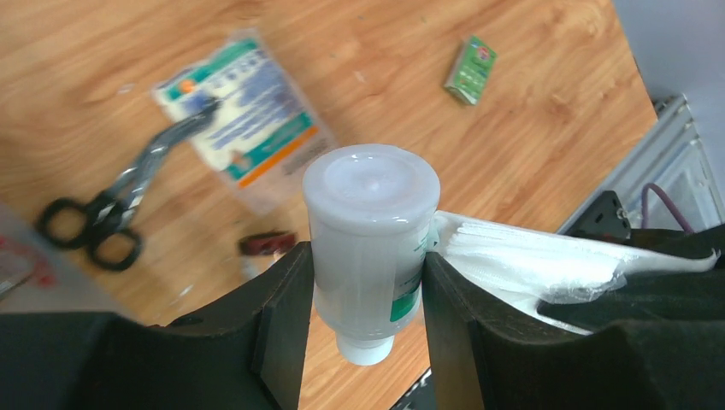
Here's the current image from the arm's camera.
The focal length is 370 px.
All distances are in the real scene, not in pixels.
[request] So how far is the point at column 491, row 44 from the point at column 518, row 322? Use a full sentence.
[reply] The distance of the point at column 491, row 44 from the point at column 518, row 322 is about 0.381 m.
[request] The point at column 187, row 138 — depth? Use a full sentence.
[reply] The point at column 187, row 138 sits 0.271 m from the camera.
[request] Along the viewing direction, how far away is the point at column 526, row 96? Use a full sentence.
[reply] From the viewpoint of this photo, the point at column 526, row 96 is 0.409 m away.
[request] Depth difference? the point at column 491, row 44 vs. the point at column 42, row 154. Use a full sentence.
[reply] Measured from the camera, the point at column 491, row 44 sits behind the point at column 42, row 154 by 0.147 m.
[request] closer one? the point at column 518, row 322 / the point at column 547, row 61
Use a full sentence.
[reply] From the camera's viewpoint, the closer of the point at column 518, row 322 and the point at column 547, row 61 is the point at column 518, row 322.
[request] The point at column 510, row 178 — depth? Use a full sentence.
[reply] From the viewpoint of this photo, the point at column 510, row 178 is 0.404 m away.
